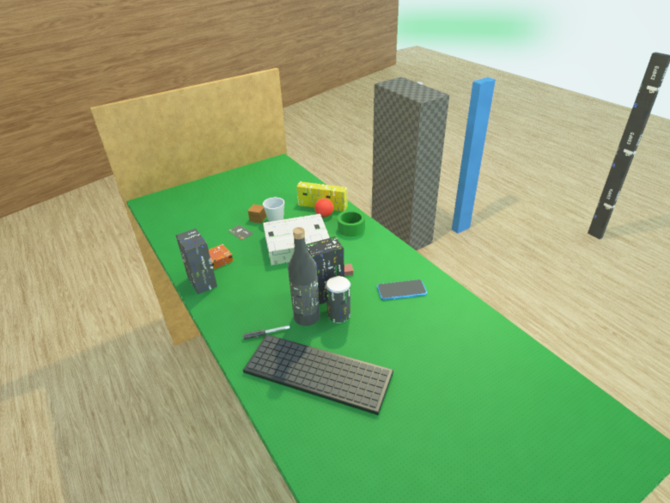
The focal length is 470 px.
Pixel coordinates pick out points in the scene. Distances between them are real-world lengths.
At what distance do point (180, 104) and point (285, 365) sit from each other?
3.869 feet

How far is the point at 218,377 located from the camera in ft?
7.415

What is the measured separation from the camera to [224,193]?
192.8 cm

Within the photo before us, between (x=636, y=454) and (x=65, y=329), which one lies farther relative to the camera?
(x=65, y=329)

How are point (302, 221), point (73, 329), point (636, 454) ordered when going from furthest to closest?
point (73, 329)
point (302, 221)
point (636, 454)

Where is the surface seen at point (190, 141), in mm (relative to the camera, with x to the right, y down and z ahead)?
(-598, -454, 1925)

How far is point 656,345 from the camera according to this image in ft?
7.666

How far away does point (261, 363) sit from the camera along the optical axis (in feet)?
3.922

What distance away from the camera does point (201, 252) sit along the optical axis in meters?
1.365

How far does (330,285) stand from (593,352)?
1.706m

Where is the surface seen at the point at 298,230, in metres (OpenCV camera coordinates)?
(-0.091, -0.054, 1.166)

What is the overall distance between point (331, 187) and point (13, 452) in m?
1.751

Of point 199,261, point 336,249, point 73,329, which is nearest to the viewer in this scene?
point 336,249

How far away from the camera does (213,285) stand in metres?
1.452

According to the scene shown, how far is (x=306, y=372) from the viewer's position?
3.831 ft

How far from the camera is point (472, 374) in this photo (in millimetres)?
1170

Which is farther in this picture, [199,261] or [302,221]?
[302,221]

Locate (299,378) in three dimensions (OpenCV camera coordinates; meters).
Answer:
(-0.088, 0.313, 1.154)

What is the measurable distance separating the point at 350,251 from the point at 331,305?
341mm

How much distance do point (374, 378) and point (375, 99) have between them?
1953mm

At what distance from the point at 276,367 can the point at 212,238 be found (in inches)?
26.02

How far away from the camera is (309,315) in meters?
1.295

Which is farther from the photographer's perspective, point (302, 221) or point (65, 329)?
point (65, 329)
